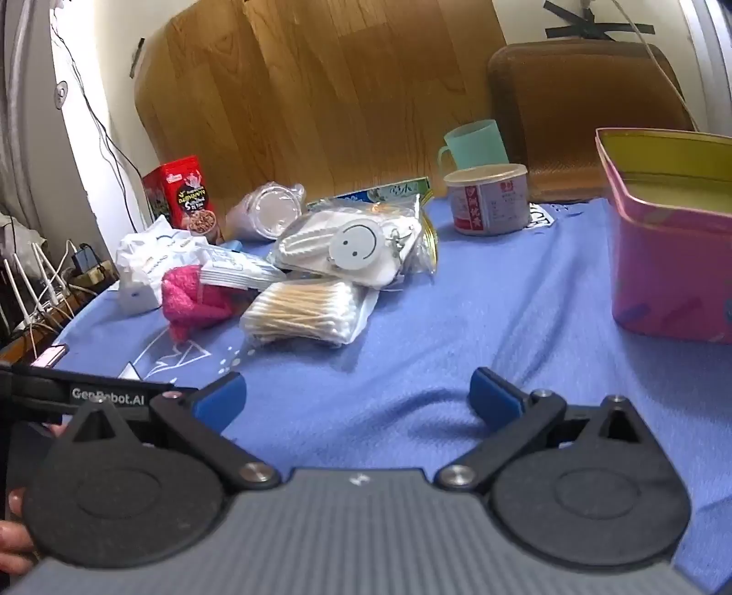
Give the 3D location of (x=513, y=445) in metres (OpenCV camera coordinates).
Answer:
(0.035, 0.034, 0.065)

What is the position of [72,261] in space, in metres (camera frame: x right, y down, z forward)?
(-0.763, -0.086, 0.675)

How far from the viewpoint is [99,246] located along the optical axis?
0.707 metres

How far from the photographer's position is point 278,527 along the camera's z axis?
43mm

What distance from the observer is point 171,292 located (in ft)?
0.916

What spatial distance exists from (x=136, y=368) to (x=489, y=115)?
620 mm

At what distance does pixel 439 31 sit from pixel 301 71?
0.871 feet

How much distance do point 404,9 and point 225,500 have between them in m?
0.660

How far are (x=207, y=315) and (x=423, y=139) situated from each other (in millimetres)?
474

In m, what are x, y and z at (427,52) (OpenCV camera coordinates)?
(0.121, -0.413, 0.471)

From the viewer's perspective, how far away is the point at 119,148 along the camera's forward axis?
71.9 centimetres

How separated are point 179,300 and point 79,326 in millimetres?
346

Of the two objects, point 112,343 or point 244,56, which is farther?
point 244,56

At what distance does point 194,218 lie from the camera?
0.577 m

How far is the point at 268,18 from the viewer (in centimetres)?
49.0

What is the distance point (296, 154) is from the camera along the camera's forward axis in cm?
63.9

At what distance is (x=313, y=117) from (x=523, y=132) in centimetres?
38.4

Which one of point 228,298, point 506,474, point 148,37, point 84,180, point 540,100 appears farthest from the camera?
point 84,180

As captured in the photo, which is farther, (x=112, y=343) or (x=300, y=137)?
(x=300, y=137)

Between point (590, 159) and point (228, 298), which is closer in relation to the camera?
point (228, 298)

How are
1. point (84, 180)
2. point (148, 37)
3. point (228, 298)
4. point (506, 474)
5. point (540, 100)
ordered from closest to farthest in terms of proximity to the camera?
point (506, 474), point (228, 298), point (540, 100), point (148, 37), point (84, 180)

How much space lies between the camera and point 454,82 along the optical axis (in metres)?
0.489

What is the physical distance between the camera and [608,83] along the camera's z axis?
36.6cm
